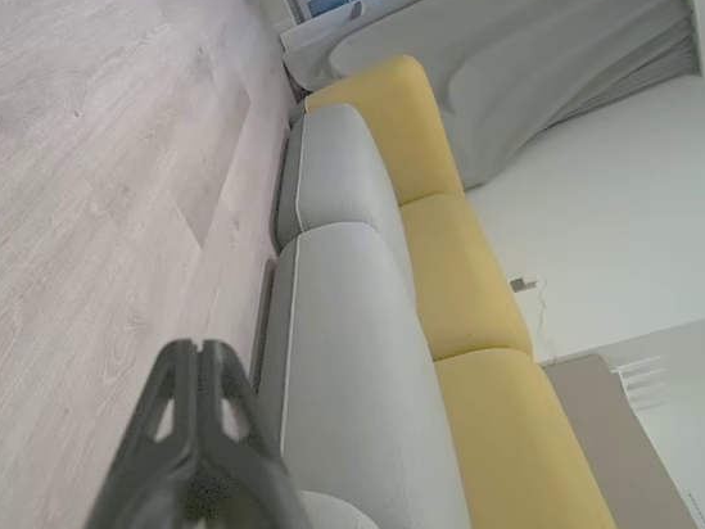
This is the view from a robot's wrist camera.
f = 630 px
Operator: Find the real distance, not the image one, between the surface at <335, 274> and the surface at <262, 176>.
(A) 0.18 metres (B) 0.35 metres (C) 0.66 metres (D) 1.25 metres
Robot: C
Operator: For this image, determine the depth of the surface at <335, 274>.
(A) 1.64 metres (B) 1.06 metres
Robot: A
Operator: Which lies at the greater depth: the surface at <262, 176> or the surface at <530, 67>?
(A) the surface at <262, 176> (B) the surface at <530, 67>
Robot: B
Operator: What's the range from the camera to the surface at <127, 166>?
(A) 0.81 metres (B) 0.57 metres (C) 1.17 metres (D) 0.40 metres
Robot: C
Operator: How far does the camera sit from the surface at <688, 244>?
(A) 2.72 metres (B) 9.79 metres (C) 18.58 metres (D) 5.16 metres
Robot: A
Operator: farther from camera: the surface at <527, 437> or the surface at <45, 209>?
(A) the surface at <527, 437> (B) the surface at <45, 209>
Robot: A
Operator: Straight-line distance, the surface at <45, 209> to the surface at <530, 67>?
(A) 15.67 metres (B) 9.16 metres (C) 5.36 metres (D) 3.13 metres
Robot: D
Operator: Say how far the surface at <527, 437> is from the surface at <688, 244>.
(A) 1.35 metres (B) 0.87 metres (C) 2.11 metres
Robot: A
